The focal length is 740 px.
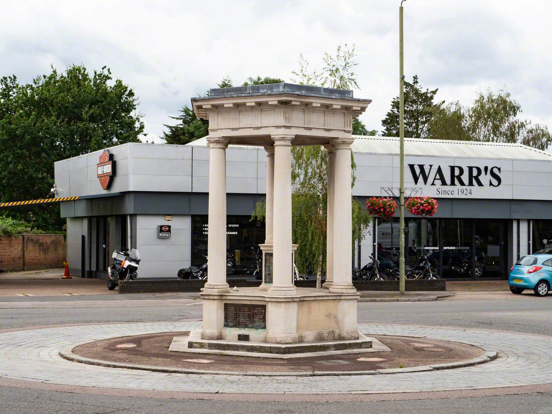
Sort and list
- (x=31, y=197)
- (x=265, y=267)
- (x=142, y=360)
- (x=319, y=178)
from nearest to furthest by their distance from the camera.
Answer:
(x=142, y=360)
(x=265, y=267)
(x=319, y=178)
(x=31, y=197)

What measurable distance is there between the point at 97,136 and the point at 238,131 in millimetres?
37911

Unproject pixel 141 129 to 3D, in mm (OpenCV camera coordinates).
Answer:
(-9899, -5703, 54562)

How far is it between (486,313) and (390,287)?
8319mm

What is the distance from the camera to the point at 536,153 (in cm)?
4050

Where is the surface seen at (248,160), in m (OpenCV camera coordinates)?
(-1.16, -1.97, 31.53)

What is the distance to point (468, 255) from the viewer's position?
3547 centimetres

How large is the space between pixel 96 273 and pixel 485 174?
62.6 ft

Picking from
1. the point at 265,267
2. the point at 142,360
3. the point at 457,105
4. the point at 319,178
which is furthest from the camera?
the point at 457,105

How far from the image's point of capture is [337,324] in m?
13.5

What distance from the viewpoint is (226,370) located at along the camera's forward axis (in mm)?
11141

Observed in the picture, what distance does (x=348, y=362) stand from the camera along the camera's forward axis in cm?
1204

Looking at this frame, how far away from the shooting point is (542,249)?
36.2 metres

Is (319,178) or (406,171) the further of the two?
(406,171)

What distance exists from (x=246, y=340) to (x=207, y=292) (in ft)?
3.79

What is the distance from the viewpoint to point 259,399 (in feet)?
29.5

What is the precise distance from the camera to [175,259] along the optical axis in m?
30.7

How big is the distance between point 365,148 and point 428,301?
13.0m

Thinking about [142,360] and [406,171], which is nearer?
[142,360]

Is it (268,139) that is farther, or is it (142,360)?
(268,139)

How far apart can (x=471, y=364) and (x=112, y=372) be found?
565 centimetres

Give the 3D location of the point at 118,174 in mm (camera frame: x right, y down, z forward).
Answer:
(-6586, -1356, 31000)

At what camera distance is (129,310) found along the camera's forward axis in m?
20.8
